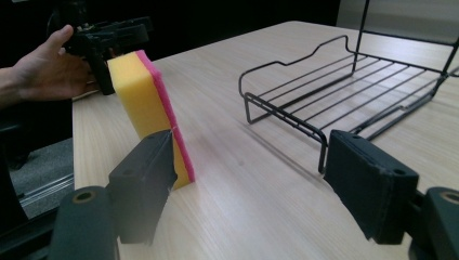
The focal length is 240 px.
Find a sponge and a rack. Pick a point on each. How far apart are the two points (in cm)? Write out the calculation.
Sponge: at (143, 98), depth ~ 15.8 cm
Rack: at (346, 81), depth ~ 33.9 cm
Difference in the image plane ~ 23.4 cm
Depth difference = 33.9 - 15.8 = 18.1 cm
Total distance = sqrt(difference in the image plane**2 + depth difference**2) = sqrt(23.4**2 + 18.1**2) = 29.6 cm
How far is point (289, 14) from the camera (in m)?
1.316
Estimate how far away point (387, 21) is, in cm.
124.7
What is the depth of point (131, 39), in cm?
33.6
